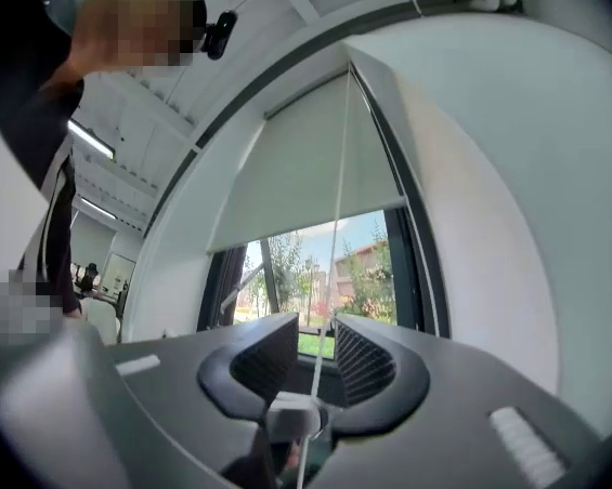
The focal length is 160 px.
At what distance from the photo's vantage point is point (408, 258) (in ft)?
0.90

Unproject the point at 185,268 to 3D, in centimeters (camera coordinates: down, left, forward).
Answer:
(9.3, 44.7, 53.8)

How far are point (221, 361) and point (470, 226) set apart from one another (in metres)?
0.33

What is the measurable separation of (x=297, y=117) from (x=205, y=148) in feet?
3.98

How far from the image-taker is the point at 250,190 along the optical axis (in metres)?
0.63

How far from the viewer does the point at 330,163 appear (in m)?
0.43

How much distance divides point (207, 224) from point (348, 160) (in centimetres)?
60.0

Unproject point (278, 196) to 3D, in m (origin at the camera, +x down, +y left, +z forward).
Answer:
(-0.153, 0.087, 0.505)

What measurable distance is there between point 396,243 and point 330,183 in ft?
0.73

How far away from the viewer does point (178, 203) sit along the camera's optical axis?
1.772ft

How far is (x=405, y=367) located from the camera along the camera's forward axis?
0.162 ft

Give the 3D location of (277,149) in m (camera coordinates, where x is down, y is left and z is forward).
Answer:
(-0.421, 0.131, 0.662)

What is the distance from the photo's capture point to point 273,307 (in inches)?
30.00

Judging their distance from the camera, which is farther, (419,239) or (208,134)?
(208,134)

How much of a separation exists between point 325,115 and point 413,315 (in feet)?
2.49

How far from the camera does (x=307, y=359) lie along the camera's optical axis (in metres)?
0.31

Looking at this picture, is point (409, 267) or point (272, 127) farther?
point (272, 127)

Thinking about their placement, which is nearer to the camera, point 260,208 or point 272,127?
point 260,208

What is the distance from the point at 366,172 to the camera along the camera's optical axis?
35.0 cm

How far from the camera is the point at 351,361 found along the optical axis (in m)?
0.09

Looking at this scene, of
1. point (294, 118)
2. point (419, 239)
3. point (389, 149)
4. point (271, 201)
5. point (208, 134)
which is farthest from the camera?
point (208, 134)

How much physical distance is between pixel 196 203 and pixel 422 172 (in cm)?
77.0

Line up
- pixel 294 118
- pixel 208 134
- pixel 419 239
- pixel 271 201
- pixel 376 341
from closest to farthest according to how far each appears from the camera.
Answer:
pixel 376 341
pixel 419 239
pixel 271 201
pixel 294 118
pixel 208 134
